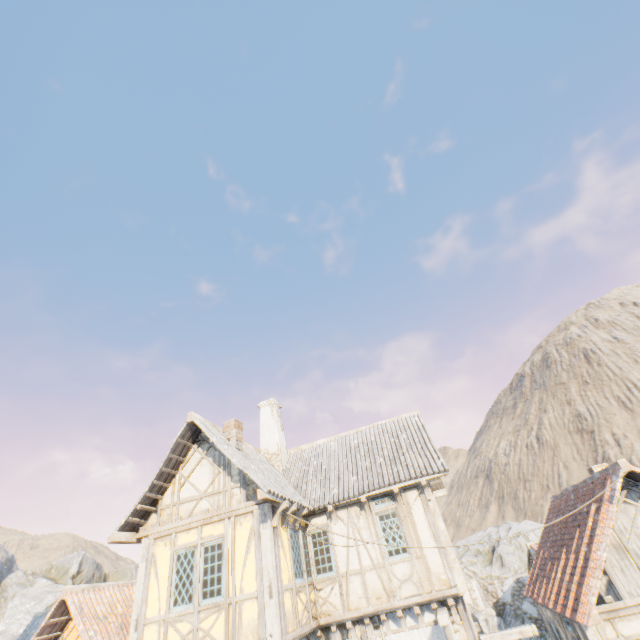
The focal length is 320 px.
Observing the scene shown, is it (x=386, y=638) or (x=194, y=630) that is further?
(x=386, y=638)

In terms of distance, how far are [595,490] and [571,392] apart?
217 feet

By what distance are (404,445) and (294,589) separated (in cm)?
608

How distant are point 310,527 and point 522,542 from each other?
25441 mm

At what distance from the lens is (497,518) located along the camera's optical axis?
55594 mm

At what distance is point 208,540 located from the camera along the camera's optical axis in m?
9.06

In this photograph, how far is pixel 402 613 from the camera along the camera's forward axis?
9445 millimetres

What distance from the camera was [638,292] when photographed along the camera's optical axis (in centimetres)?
7544

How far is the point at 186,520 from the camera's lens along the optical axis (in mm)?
9508

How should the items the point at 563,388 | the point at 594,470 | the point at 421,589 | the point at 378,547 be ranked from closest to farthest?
1. the point at 421,589
2. the point at 378,547
3. the point at 594,470
4. the point at 563,388

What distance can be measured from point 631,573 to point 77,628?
15.9m

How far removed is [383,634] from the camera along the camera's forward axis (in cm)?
958

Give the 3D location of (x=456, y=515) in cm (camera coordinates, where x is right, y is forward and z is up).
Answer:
(2911, 6825, -4170)

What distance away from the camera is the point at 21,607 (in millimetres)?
29328

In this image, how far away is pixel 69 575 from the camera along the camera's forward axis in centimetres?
3281

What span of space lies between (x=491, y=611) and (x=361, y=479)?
19.5 metres

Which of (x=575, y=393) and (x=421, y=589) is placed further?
(x=575, y=393)

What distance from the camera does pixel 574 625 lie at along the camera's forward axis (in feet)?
29.6

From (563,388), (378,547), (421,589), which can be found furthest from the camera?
(563,388)

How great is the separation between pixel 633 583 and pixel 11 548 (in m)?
107

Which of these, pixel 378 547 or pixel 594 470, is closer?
pixel 378 547

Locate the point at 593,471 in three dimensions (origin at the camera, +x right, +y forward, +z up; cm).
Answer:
(999, 1169, -553)

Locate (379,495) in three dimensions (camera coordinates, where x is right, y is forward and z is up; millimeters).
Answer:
(2073, 11148, -6114)
